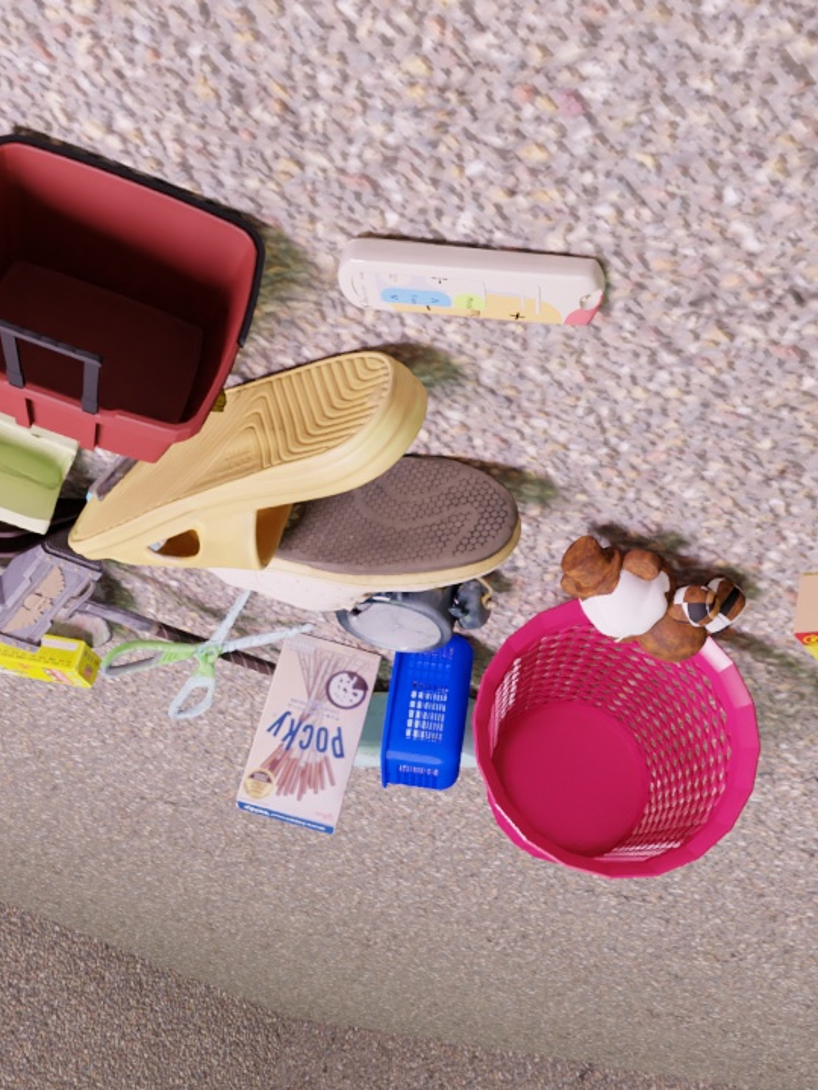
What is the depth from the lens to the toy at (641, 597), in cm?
85.6
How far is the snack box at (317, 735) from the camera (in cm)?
111.2
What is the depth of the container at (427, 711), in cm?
105.9
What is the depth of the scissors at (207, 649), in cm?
110.3
